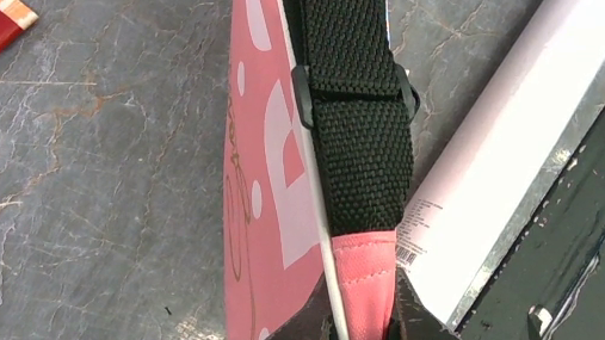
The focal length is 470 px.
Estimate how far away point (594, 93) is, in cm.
39.9
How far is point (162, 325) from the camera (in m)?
0.309
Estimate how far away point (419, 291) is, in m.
0.288
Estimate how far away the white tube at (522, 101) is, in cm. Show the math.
Physical size ≈ 6.0 cm
Endpoints: (490, 82), (564, 127)
Apparent size = √((564 - 490)² + (127 - 82)²) = 87 px
Depth = focal length · physical size / apparent size = 470 · 6.0 / 87 = 32.4 cm
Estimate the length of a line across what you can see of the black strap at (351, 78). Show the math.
Physical size ≈ 2.1 cm
Endpoints: (308, 86), (395, 70)
Apparent size = √((395 - 308)² + (86 - 70)²) = 88 px
